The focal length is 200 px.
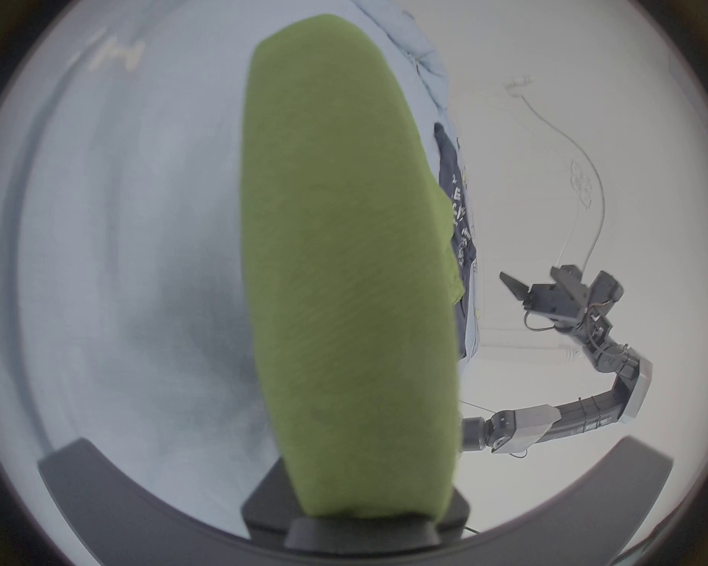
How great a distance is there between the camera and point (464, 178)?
80.2 cm

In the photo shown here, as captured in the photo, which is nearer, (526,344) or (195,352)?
(195,352)

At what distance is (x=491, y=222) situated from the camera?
73.8 cm

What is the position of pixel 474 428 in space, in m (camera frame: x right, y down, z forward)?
(0.277, 0.332, 0.338)

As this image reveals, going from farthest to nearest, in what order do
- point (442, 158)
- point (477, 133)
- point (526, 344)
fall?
point (477, 133) → point (526, 344) → point (442, 158)

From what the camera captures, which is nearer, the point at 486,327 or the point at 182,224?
the point at 182,224

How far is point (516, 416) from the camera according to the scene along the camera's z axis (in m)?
0.301

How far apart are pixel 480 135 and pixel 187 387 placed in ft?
4.178

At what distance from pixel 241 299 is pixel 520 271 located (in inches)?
37.12

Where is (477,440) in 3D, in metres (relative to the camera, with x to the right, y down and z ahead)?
(0.275, 0.348, 0.313)

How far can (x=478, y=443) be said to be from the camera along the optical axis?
311 mm

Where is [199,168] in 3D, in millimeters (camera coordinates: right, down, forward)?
(-72, -54, 69)

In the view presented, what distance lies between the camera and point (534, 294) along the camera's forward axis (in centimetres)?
24.8

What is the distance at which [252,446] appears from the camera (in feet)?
0.269

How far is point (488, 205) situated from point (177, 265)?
1.021 m

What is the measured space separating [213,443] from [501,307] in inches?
37.03

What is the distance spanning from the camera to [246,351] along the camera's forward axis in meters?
0.088

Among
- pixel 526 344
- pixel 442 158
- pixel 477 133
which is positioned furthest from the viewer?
pixel 477 133

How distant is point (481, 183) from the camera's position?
76.1 cm

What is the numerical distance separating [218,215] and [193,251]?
0.067 feet

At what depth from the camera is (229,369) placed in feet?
0.264

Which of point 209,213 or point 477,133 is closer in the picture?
point 209,213

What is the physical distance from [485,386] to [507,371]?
0.378 feet
